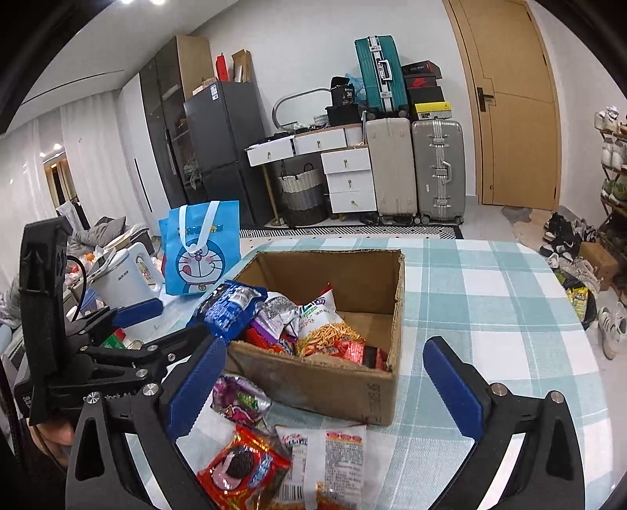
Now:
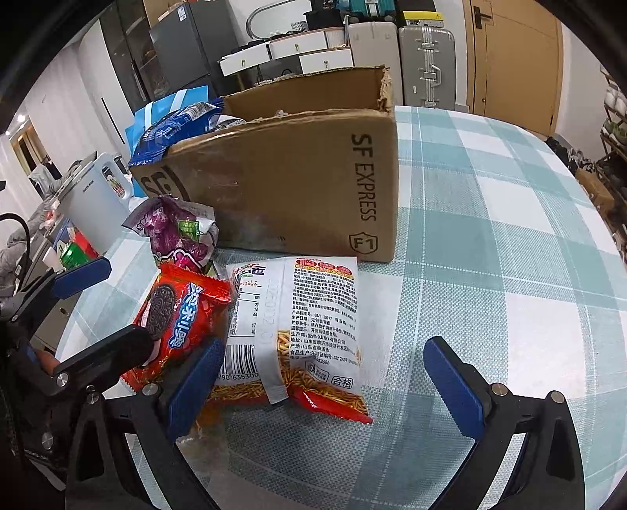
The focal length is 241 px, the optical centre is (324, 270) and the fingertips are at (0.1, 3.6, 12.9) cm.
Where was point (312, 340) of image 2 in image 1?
[335, 485]
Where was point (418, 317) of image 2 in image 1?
[404, 463]
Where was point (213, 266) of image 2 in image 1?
[262, 420]
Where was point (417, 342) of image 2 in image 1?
[400, 480]
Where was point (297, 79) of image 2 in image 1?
[326, 254]
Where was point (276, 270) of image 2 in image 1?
[314, 441]
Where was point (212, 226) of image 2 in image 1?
[268, 405]
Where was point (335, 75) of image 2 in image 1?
[359, 255]
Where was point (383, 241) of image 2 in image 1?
[384, 418]
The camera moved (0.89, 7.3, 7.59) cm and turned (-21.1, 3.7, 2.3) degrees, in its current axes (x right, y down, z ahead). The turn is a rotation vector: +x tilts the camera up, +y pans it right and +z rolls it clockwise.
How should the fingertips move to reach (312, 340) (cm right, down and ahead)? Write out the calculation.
In image 1: (335, 485)
Lens distortion: too large to triangulate
Estimated depth ≈ 9.4 cm
Right of the camera = (x − centre x) × depth / focal length = (312 − 324) × 9.4 / 241 = -0.5 cm
Down from the camera = (y − centre y) × depth / focal length = (340 − 270) × 9.4 / 241 = 2.7 cm
From the fingertips = (right, down, depth) − fingertips = (-0.5, 2.7, 9.4) − (0.1, 3.6, 12.9) = (-0.6, -0.9, -3.5) cm
Between the fingers? maybe
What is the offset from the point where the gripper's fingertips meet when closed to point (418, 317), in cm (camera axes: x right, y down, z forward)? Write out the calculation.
In image 1: (404, 463)
Lens distortion: too large to triangulate
Estimated depth ≈ 13.4 cm
Right of the camera ≈ 5.6 cm
Down from the camera ≈ 2.8 cm
From the fingertips = (right, down, depth) − fingertips = (5.6, 2.8, 13.4) − (0.1, 3.6, 12.9) = (5.5, -0.8, 0.5) cm
Between the fingers? no
